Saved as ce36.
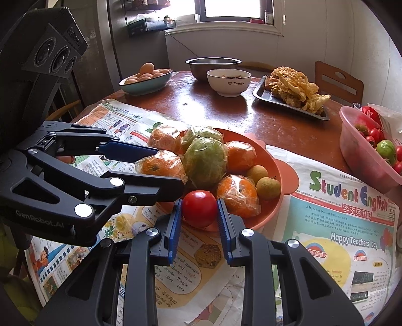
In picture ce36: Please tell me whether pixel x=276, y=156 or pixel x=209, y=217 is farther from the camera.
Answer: pixel x=276, y=156
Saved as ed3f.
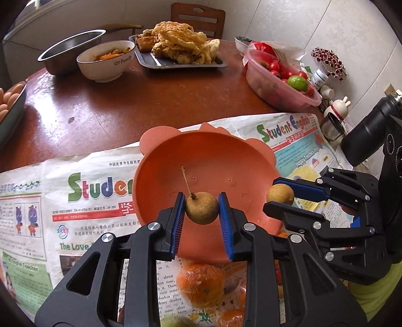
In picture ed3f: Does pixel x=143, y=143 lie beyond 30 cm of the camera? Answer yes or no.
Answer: no
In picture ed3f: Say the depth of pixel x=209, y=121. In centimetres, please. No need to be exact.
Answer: 22 cm
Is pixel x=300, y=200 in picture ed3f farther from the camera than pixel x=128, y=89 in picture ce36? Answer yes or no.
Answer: no
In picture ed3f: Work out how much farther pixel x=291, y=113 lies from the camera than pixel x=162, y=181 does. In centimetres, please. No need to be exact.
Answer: 12 cm
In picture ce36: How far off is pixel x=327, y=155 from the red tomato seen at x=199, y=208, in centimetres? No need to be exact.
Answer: 24 cm
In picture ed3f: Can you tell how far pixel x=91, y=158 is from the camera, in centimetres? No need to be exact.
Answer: 14 cm
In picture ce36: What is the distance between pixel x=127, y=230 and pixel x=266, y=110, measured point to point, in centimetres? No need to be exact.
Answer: 34 cm
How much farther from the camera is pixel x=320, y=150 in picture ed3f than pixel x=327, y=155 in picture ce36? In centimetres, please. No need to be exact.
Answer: 7 cm
